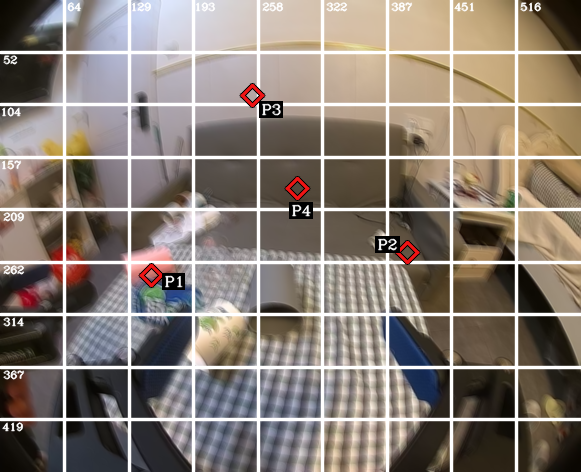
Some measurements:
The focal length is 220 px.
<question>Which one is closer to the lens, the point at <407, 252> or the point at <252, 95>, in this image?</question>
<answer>the point at <407, 252></answer>
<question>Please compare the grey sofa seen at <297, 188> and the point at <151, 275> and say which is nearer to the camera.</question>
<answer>the point at <151, 275></answer>
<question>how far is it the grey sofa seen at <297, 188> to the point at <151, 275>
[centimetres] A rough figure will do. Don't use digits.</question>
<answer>eighty-six centimetres</answer>
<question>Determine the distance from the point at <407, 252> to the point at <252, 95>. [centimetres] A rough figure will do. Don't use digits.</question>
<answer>one hundred six centimetres</answer>
